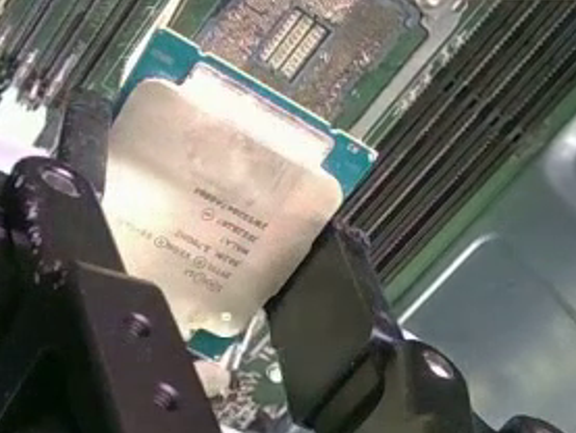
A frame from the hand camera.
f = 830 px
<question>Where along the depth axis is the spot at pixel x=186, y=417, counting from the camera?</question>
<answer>7.6 centimeters, roughly.</answer>
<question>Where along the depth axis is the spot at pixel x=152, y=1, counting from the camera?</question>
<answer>23.9 centimeters, roughly.</answer>
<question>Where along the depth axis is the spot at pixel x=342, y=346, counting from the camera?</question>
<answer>13.3 centimeters, roughly.</answer>
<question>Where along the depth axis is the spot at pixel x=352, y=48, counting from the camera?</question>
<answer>25.7 centimeters, roughly.</answer>
